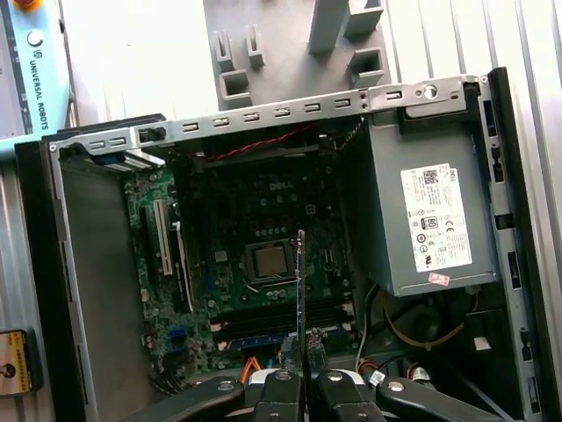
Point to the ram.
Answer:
(300, 291)

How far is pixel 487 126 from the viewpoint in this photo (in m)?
0.252

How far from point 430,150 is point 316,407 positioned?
214 mm

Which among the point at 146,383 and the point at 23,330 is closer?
the point at 146,383

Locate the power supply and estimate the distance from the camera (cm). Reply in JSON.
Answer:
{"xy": [430, 221], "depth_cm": 26.1}

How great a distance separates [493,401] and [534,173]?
0.894 feet

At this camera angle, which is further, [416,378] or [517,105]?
[517,105]

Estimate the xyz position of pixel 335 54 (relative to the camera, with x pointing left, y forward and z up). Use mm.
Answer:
(-67, 413, 193)

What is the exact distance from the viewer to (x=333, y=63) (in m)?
0.413

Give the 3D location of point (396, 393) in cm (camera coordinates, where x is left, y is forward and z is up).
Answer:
(-3.3, 9.9, -5.1)

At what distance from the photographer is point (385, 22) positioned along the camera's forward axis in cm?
41.8

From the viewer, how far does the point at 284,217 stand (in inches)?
15.67

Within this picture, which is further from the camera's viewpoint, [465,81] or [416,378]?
[416,378]

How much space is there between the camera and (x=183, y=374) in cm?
39.8

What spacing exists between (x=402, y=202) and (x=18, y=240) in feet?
1.439

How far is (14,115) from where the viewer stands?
0.391m

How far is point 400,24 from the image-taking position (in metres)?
0.417

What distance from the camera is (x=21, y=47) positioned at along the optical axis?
1.275 feet

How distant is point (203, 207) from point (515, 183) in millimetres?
302
